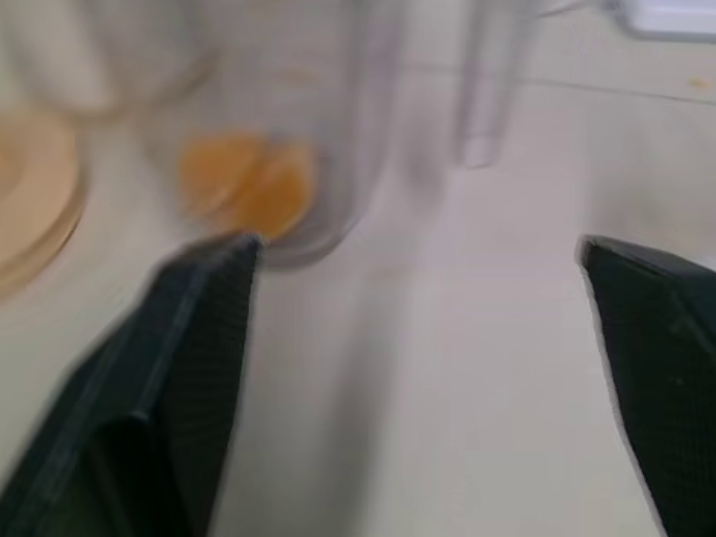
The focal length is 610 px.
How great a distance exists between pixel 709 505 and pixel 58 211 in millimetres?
312

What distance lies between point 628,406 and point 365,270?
0.711 ft

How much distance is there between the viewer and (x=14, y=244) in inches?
11.36

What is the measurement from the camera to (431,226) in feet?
1.035

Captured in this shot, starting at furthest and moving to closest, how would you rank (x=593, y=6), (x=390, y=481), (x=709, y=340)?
(x=593, y=6) > (x=390, y=481) > (x=709, y=340)

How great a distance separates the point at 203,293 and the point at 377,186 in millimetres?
263

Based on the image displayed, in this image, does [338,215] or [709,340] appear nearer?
[709,340]

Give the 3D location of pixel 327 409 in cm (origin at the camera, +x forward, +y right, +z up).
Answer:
(25.9, -1.3, -5.9)

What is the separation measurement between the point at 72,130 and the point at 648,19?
0.397 metres

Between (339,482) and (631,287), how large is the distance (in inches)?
7.24

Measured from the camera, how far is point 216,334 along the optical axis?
3.01 inches

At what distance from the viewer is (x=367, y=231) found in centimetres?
31.3

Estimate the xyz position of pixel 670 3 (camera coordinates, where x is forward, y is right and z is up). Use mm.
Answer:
(420, 228, 193)

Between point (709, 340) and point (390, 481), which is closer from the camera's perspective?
point (709, 340)

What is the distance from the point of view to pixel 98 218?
0.317 m

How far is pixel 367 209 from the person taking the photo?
32.0 centimetres

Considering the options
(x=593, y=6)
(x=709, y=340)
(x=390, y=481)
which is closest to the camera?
(x=709, y=340)

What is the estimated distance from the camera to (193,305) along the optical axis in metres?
0.069

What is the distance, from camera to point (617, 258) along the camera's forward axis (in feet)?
0.288

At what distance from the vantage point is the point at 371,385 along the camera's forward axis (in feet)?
0.867

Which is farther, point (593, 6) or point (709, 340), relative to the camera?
point (593, 6)

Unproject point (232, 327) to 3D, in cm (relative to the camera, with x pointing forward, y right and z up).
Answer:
(8.5, -1.7, -0.8)

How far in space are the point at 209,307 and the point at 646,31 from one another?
1.493 feet
